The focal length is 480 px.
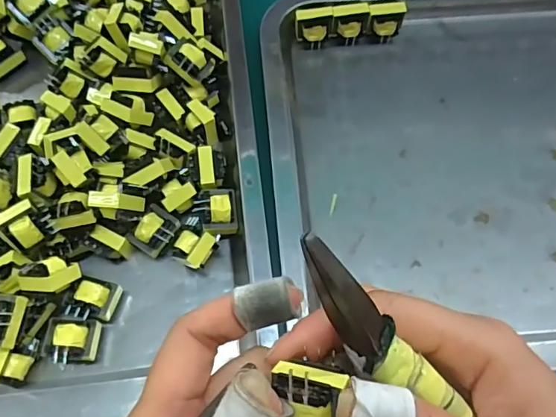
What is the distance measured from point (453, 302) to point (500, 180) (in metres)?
0.09

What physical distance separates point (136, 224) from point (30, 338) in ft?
0.25

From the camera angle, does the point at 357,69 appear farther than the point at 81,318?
Yes

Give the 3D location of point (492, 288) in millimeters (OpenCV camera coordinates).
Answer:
(119, 44, 264)

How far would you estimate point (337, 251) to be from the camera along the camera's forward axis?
27.3cm

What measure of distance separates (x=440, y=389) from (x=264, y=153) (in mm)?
167

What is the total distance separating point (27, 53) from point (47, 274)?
6.94 inches

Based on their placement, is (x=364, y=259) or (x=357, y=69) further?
(x=357, y=69)

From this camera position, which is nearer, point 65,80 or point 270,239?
point 270,239

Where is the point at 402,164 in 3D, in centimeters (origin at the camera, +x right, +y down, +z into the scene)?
(7.8, -2.7, 29.8)

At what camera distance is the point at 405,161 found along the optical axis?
29.9 cm

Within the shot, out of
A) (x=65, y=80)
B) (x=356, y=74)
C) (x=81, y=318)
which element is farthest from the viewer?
(x=356, y=74)

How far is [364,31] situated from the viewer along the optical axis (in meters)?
0.33

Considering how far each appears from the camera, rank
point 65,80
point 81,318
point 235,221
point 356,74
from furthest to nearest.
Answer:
point 356,74
point 65,80
point 235,221
point 81,318

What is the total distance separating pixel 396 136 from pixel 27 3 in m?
0.25

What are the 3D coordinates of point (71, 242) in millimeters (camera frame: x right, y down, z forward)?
(-110, 18, 255)

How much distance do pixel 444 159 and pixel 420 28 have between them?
0.11 meters

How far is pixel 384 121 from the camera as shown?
1.021ft

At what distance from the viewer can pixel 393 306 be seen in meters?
0.16

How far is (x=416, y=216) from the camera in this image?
0.28m

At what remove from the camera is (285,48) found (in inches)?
12.65

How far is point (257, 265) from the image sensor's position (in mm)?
248

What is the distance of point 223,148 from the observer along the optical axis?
0.975 feet
